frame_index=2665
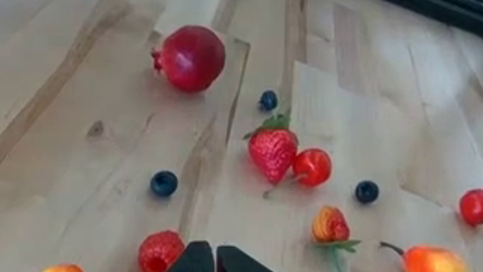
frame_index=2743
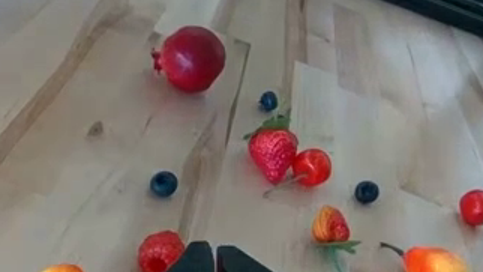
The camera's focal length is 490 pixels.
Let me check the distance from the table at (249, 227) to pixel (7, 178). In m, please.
0.144 m.
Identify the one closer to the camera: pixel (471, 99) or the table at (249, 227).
The table at (249, 227).
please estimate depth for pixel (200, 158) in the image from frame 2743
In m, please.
0.323 m.
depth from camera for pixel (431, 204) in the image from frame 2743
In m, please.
0.381 m.
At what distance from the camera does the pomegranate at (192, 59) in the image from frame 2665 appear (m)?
0.359 m.
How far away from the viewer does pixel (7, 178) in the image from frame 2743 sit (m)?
0.251 m.
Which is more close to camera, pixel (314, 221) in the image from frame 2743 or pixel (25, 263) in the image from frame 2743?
Pixel (25, 263) in the image from frame 2743.
